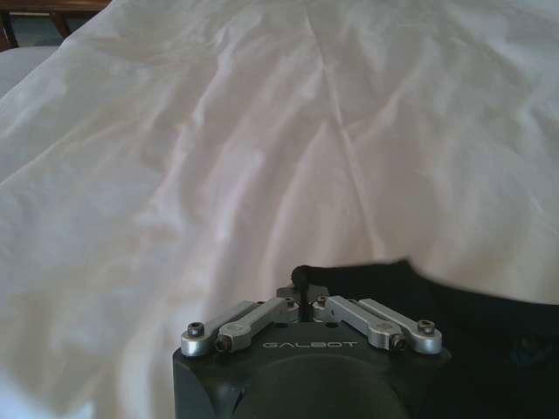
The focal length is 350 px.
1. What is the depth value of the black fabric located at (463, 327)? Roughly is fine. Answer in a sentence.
From the lens, the black fabric located at (463, 327) is about 25 cm away.
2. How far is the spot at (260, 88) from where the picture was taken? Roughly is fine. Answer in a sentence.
Seen from the camera, the spot at (260, 88) lies at a depth of 52 cm.
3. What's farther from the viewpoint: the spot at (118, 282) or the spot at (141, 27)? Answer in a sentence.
Of the two, the spot at (118, 282) and the spot at (141, 27), the farther is the spot at (141, 27).
